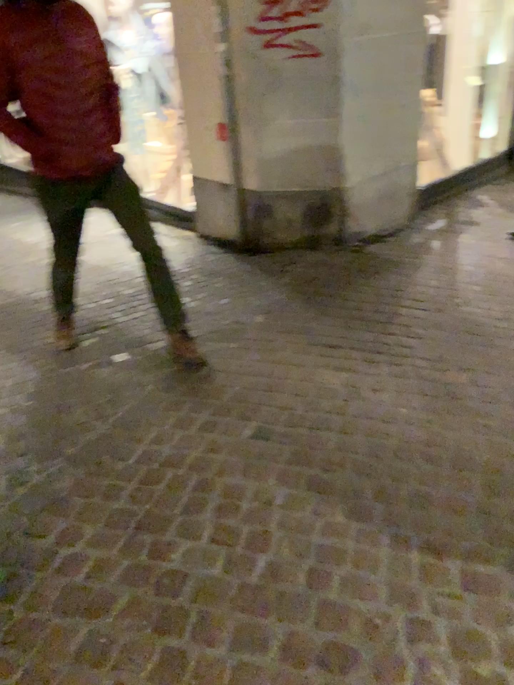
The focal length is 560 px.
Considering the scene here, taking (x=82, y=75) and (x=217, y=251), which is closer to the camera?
(x=82, y=75)

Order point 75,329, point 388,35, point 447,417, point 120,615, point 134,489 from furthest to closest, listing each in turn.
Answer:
point 388,35, point 75,329, point 447,417, point 134,489, point 120,615

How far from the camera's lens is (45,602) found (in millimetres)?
1505

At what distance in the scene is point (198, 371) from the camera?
2.59 m

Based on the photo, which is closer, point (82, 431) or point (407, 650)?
point (407, 650)

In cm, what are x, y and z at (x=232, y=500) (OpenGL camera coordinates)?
(-7, -53, -182)

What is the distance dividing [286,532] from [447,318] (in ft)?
5.54

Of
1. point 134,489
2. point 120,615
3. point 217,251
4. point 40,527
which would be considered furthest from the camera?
point 217,251

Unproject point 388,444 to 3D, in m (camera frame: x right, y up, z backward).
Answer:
(0.48, -0.40, -2.04)

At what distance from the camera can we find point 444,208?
4949 millimetres

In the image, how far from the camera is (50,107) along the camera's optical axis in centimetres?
225

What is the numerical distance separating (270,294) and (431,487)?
1.78m

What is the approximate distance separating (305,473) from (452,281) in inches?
77.4

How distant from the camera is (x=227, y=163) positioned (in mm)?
4238

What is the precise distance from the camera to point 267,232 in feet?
13.6

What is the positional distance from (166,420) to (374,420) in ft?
2.71

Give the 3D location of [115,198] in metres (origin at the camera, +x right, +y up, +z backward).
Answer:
(-0.65, 0.63, -2.60)

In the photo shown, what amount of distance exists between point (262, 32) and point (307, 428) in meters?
2.66

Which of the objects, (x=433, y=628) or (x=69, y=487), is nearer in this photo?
(x=433, y=628)

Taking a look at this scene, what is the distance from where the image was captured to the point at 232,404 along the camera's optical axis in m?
2.33

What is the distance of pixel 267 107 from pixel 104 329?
1840 millimetres

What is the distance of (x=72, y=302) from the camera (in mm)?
2992

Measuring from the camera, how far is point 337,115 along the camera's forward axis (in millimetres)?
3635
